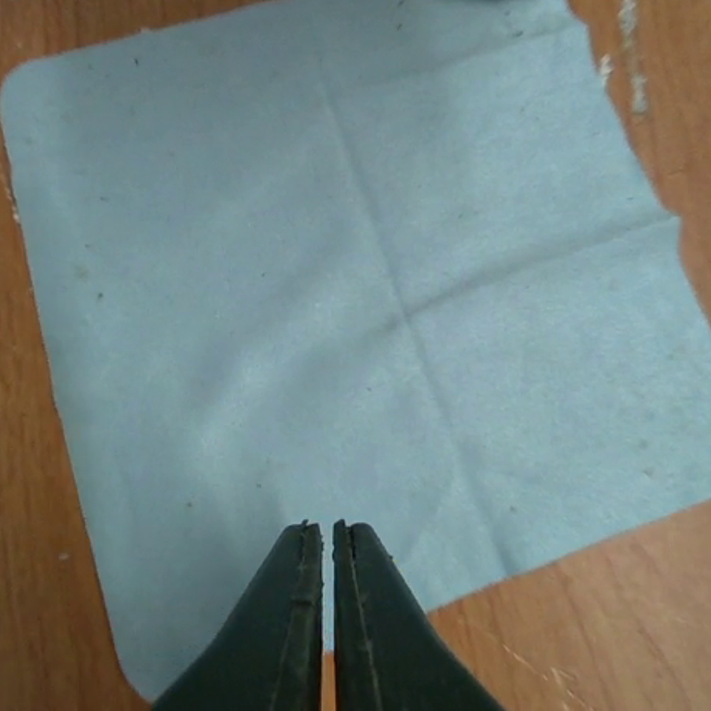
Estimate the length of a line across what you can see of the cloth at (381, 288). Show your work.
Actual size ≈ 13.6 cm
Endpoints: (54, 391), (658, 202)
Size in the image = sqrt((658 - 54)^2 + (391 - 202)^2) = 633 px
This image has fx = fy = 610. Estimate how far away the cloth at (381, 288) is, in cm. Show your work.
Distance from the camera = focal length * actual size / size in the image = 610 * 13.6 / 633 = 13.1 cm
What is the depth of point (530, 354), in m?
0.126
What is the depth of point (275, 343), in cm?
12.5
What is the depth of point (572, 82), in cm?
14.0
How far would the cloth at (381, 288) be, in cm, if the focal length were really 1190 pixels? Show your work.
Distance from the camera = focal length * actual size / size in the image = 1190 * 13.6 / 633 = 25.6 cm
